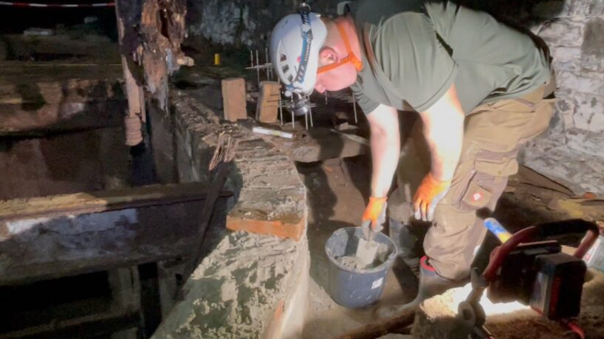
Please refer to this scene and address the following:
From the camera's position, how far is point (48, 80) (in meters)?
4.41

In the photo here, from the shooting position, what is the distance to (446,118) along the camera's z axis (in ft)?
6.12

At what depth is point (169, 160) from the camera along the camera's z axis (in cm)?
435

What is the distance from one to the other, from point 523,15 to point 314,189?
2.02m

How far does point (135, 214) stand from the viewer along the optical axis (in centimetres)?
265

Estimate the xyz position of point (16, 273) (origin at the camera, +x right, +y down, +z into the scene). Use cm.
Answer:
(-166, 61, 251)

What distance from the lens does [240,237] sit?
1960 mm

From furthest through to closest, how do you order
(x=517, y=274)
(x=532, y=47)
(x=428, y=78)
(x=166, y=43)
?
1. (x=166, y=43)
2. (x=532, y=47)
3. (x=428, y=78)
4. (x=517, y=274)

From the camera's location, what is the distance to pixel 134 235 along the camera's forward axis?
2700 mm

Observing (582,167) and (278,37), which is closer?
(278,37)

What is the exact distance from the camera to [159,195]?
267cm

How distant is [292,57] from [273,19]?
475 centimetres

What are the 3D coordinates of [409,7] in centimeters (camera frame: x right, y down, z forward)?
(45, -69, 190)

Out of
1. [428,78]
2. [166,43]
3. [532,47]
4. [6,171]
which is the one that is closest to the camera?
[428,78]

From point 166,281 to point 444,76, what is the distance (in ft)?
8.56

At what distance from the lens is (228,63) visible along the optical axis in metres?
6.43

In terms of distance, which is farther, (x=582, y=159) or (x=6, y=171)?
(x=6, y=171)

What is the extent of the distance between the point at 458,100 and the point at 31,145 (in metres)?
4.57

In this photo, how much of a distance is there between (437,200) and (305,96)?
939 millimetres

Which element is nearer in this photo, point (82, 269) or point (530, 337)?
point (530, 337)

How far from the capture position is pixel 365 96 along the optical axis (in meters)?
2.28

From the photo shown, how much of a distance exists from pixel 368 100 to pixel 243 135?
1154mm

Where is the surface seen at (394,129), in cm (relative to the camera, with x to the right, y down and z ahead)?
(49, -22, 238)
